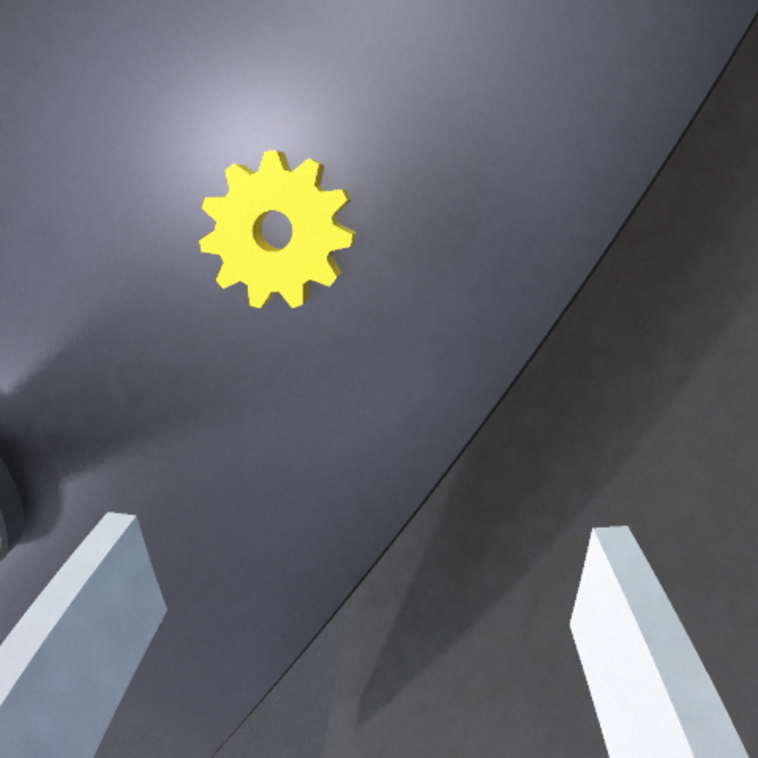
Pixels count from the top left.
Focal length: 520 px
- Aim at the gear image vertical direction: Up
- jaw alignment to the spot at pixel [86, 38]: 11.8 cm to the left; 13.7 cm up
- hand lateral shift for the gear: 4.5 cm to the left
- three-part fingertip move to the spot at pixel [196, 577]: 9.9 cm to the left; 10.7 cm down; 11.3 cm forward
- L/R of the spot at pixel [510, 493] w.r.t. gripper: Right
